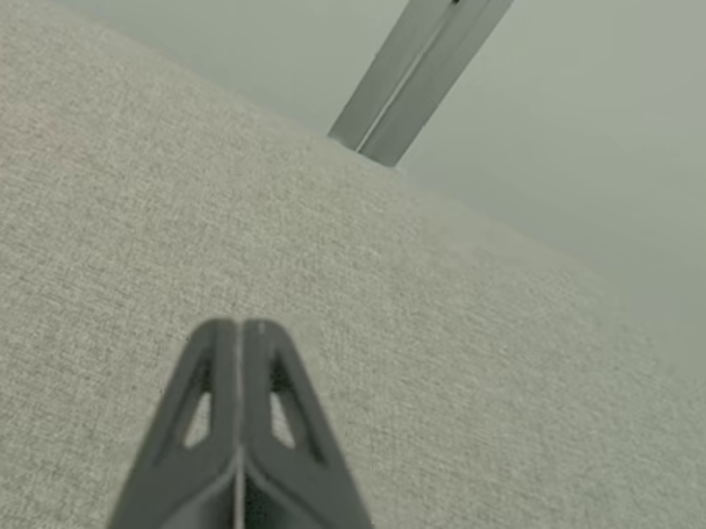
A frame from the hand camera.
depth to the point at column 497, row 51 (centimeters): 73
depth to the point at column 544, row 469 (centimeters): 30
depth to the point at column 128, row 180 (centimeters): 30
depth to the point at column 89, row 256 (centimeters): 25
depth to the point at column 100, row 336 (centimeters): 23
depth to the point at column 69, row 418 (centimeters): 20
